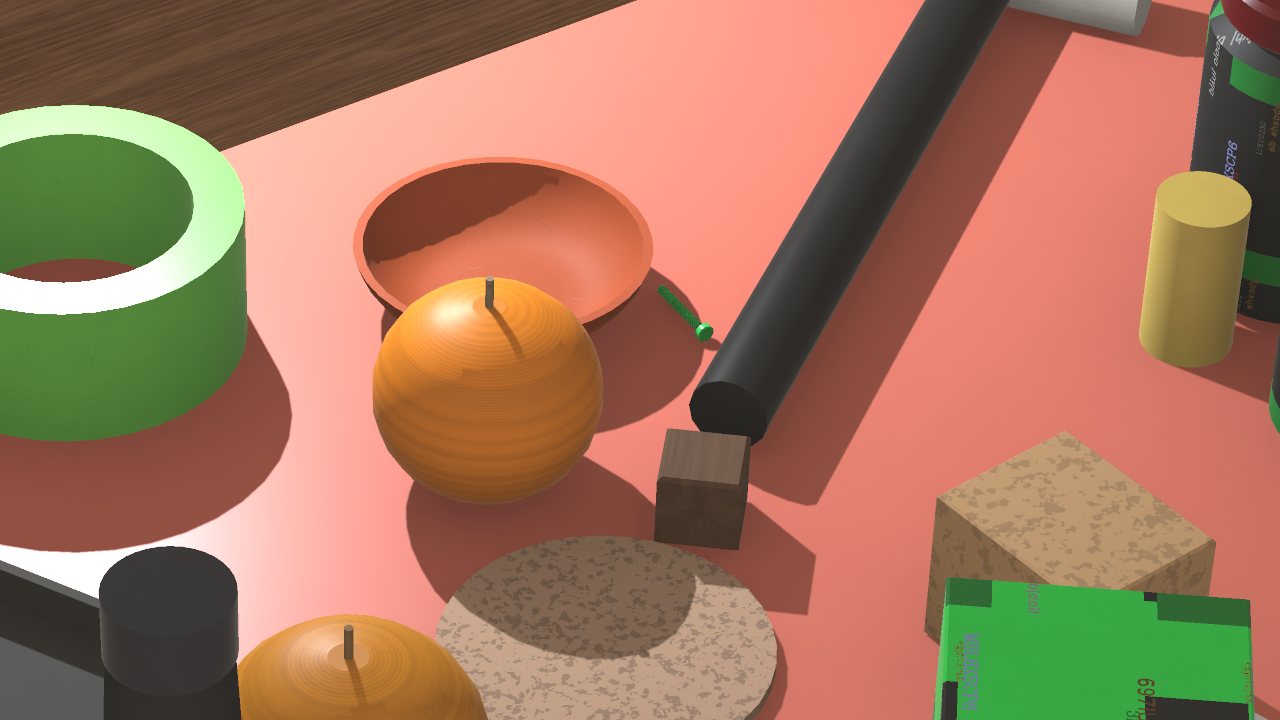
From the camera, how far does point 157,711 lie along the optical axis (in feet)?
3.450

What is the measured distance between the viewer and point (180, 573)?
1054mm

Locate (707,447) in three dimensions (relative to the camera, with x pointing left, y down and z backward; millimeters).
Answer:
(-20, 26, -1421)

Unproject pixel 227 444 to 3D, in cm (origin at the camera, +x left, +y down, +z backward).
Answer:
(12.4, 2.5, -145.4)

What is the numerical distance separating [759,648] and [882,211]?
201 millimetres

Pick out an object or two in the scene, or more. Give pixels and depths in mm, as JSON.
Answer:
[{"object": "cube", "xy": [702, 489], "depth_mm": 1410}, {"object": "bowl", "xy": [505, 235], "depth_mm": 1533}]

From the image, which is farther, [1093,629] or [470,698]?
[470,698]

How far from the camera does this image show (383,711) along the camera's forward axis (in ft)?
4.145

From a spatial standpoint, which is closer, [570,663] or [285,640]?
[285,640]

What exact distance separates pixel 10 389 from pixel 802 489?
0.238m

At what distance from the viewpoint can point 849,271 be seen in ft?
4.945

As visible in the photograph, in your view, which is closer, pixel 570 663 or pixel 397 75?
pixel 570 663

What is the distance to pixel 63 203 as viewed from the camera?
59.48 inches

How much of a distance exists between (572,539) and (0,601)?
0.167 metres

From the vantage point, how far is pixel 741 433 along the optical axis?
1.455 metres

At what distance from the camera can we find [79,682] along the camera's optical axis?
53.70 inches

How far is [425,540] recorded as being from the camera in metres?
1.423
